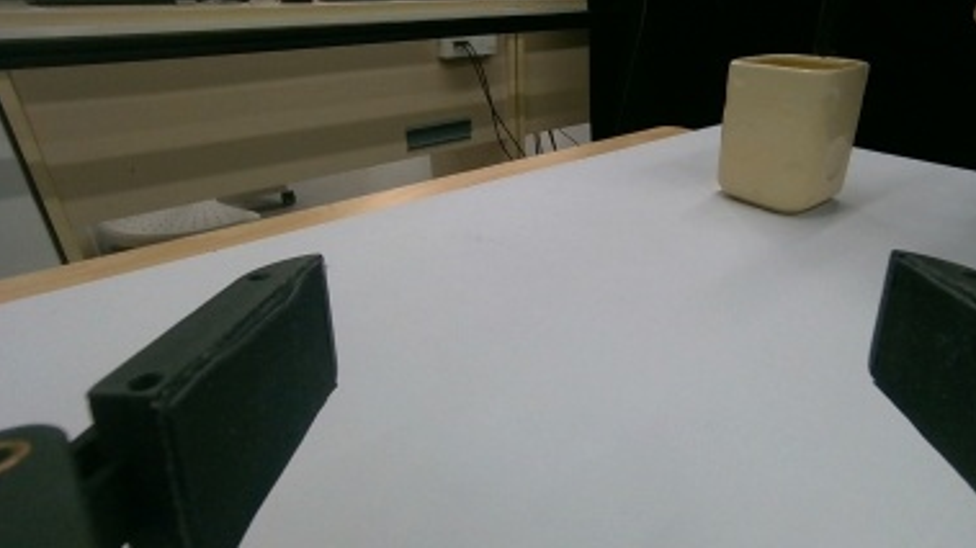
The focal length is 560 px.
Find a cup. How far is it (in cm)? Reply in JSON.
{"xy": [791, 106], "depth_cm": 39.4}
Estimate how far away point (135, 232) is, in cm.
158.8
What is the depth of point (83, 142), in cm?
111.2
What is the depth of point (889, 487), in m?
0.197
